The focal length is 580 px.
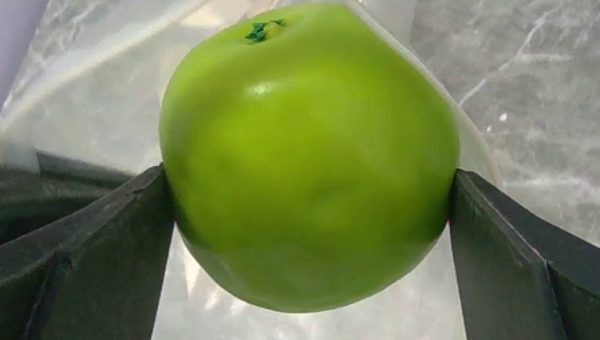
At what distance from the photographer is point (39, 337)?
85 mm

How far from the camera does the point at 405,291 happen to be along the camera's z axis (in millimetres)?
354

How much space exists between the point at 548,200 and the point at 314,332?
169mm

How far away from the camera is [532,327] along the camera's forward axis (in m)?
0.089

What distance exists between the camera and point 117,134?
0.475 m

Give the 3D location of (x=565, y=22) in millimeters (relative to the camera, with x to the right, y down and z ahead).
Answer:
(149, -82, 308)

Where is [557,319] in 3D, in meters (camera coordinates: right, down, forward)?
(0.035, 0.020, 0.079)

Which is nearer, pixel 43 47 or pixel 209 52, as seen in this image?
pixel 209 52

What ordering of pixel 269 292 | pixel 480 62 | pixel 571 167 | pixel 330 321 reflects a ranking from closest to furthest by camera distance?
pixel 269 292 → pixel 571 167 → pixel 480 62 → pixel 330 321

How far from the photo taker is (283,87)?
121mm

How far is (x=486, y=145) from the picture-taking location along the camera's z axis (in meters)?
0.329

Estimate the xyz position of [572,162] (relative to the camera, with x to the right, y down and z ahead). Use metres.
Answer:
(0.148, -0.004, 0.307)

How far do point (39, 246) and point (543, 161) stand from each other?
28.1 centimetres

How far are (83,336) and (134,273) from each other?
0.023 meters

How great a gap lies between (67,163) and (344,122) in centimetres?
7.2

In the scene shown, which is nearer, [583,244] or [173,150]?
[583,244]

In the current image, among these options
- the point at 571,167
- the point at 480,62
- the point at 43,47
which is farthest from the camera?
the point at 43,47

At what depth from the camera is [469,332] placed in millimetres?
134

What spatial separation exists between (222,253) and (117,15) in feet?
1.292

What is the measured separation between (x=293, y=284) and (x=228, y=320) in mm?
297

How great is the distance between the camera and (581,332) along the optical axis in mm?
71

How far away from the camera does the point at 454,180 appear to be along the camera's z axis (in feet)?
0.465

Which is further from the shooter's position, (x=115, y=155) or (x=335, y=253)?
(x=115, y=155)
